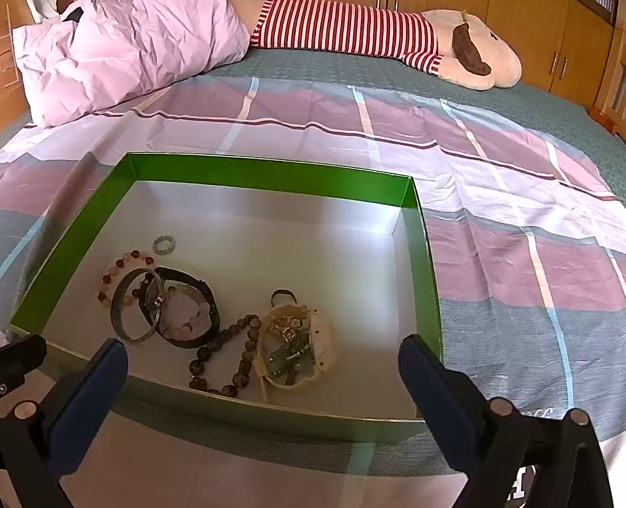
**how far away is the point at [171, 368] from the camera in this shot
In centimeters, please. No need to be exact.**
21 centimeters or so.

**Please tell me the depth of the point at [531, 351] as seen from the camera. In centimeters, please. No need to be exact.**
About 24 centimeters.

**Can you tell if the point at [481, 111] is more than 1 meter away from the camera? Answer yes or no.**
no

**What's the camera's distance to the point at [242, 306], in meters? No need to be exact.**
0.26 meters or so.

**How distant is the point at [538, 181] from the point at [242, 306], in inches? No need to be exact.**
Around 20 inches, point to point.

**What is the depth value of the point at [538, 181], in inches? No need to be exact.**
About 17 inches.

